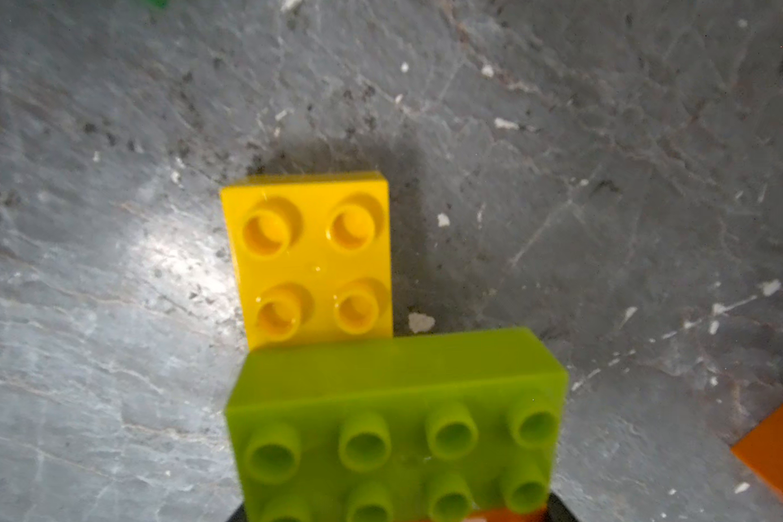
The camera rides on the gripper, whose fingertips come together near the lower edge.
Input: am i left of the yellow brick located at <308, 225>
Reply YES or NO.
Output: NO.
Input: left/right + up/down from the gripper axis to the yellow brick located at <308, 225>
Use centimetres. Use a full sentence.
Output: To line the gripper up with the yellow brick located at <308, 225> in its own frame, it should move 1.9 cm left and 6.7 cm up.
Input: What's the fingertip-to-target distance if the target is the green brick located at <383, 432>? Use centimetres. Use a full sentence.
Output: The green brick located at <383, 432> is located 4.0 cm from the end effector's fingertips.
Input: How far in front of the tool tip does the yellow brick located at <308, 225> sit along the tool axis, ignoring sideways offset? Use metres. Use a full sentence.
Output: In the gripper's forward direction, the gap from the tips to the yellow brick located at <308, 225> measures 0.006 m.
